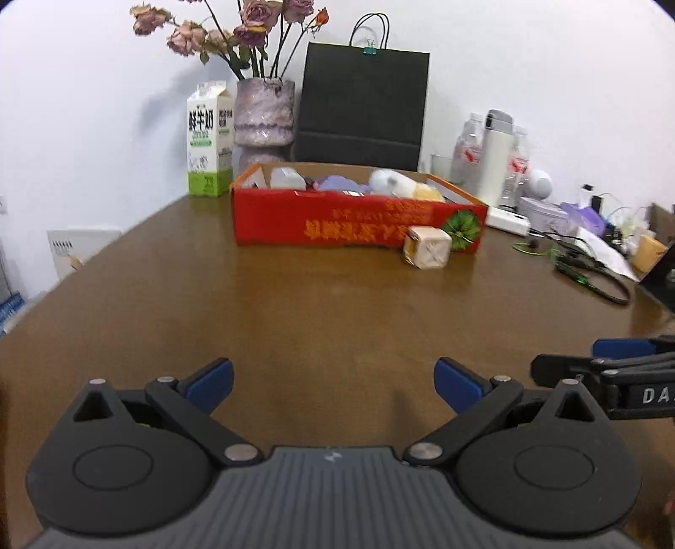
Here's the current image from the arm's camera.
the red cardboard box @ (329, 222)/the black paper bag @ (363, 106) closer to camera: The red cardboard box.
which nearer the small cream cube @ (427, 247) or the brown table @ (295, 321): The brown table.
estimated depth of the milk carton @ (210, 142): 0.521 metres.
point (110, 108) vs point (261, 79) closest: Point (261, 79).
Euclidean distance the red cardboard box @ (329, 222) to the black paper bag @ (363, 106): 0.341 metres.
